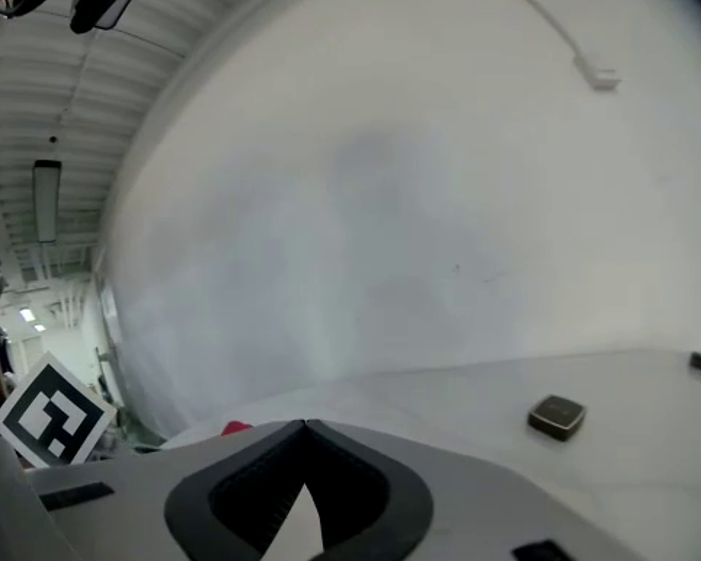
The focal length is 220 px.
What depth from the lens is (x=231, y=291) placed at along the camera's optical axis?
0.648 metres

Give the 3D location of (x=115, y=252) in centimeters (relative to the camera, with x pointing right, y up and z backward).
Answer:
(-172.8, 27.9, -110.1)

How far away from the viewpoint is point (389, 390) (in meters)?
0.416

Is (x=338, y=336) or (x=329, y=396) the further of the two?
(x=338, y=336)

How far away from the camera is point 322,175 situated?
0.516 meters

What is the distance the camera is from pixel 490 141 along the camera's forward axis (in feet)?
1.264

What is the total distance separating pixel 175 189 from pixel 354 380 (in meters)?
1.018

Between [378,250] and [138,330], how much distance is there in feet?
5.146

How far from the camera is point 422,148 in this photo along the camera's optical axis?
0.434 metres

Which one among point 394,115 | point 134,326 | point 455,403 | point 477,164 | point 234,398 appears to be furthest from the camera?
point 134,326

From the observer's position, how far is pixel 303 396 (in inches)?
18.12

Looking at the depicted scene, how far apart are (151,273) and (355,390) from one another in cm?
114.6

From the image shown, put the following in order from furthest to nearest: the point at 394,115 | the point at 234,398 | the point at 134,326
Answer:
the point at 134,326
the point at 234,398
the point at 394,115

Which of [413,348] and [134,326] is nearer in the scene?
[413,348]

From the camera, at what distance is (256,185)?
0.584 meters

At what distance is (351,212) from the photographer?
0.499m

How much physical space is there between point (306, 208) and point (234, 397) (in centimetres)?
73.0

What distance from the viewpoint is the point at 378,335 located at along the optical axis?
1.629 ft

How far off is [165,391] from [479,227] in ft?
5.498

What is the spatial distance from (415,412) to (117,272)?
2036mm

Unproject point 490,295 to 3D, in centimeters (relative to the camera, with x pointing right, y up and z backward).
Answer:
(27.9, -2.4, -41.0)

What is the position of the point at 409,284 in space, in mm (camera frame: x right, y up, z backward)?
(125, -7, -468)

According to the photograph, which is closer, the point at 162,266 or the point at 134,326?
the point at 162,266
